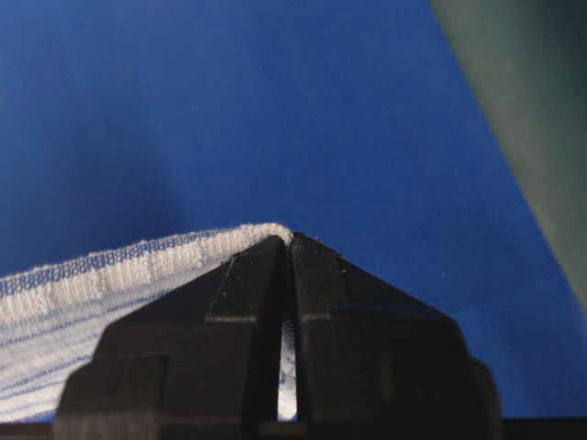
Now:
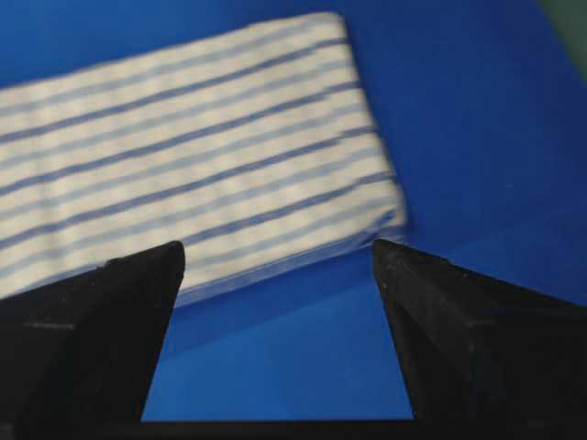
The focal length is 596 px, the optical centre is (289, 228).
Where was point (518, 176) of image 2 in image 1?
[451, 266]
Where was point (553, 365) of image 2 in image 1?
on the gripper
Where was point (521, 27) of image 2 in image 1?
[461, 122]
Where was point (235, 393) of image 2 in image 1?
out of view
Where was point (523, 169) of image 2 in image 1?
[456, 259]
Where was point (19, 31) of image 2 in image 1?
out of view
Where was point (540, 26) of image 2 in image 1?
[479, 122]
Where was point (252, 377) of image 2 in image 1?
out of view
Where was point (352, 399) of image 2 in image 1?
out of view
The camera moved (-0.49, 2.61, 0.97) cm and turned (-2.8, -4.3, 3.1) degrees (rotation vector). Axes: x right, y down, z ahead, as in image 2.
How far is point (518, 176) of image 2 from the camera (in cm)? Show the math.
Match in image 1: (451, 266)
Lens distortion: small
Without the rotation = (451, 266) rotated by (2.8, 4.3, -3.1) degrees = (501, 227)
Disparity in y = 227 − 176 = 51 px
Pixels from centre = 227 − 228 = -1 px
Depth = (focal length × move down − pixels from centre × move ahead) ÷ disparity = (596 × 2.61 − (-1) × 0.97) ÷ 51 = (1555.56 − (-0.97)) ÷ 51 = 1556.53 ÷ 51 = 30.5 cm
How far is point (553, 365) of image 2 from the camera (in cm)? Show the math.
Match in image 1: it moves with the camera, so can't triangulate
Estimated depth ≈ 7.9 cm
